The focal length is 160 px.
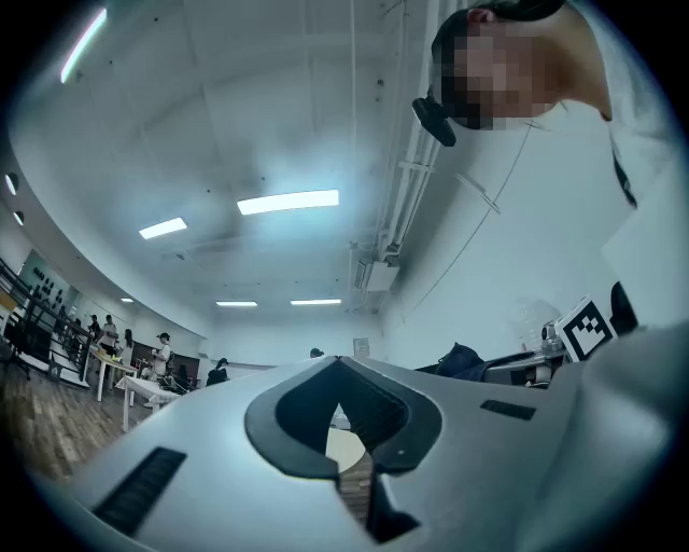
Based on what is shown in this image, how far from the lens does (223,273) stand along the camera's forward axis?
358.0cm

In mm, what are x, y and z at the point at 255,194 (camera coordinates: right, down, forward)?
(-1376, -1301, 2270)

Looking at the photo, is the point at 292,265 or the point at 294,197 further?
the point at 292,265

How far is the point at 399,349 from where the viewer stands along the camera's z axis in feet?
11.011

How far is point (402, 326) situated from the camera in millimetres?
3264

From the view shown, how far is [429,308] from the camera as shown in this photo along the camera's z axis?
7.479ft

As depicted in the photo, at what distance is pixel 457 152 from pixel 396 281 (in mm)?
2677

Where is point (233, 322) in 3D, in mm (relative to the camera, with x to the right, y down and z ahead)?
(-3591, 1571, 4685)

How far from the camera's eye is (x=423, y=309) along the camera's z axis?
242.6 centimetres

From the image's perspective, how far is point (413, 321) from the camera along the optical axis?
2758mm

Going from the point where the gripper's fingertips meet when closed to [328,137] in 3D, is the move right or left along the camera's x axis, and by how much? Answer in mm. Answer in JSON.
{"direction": "left", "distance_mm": 172}

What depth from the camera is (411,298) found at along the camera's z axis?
2830 millimetres

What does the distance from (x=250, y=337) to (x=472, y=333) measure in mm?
5418

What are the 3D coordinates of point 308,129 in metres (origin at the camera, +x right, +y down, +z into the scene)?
(-0.420, -1.852, 1.629)

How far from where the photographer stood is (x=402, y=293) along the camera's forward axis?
325.2cm

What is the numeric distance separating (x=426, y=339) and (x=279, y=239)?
3101 millimetres

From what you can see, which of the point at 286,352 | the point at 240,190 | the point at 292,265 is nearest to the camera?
the point at 240,190

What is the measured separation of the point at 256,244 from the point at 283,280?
1.311 m

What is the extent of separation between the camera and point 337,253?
11.095 ft

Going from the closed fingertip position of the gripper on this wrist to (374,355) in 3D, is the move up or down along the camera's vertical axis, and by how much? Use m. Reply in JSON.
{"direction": "down", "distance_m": 2.285}

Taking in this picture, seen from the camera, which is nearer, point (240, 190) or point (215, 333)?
point (240, 190)

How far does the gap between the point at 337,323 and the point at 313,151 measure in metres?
4.384

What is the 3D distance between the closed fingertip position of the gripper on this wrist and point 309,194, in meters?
1.787

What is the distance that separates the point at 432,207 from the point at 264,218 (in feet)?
8.879

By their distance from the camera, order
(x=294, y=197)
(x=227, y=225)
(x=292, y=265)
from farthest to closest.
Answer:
(x=292, y=265) → (x=227, y=225) → (x=294, y=197)

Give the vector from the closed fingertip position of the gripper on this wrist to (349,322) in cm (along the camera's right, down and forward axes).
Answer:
(23.4, 141.9, 480.3)

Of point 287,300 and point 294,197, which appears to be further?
point 287,300
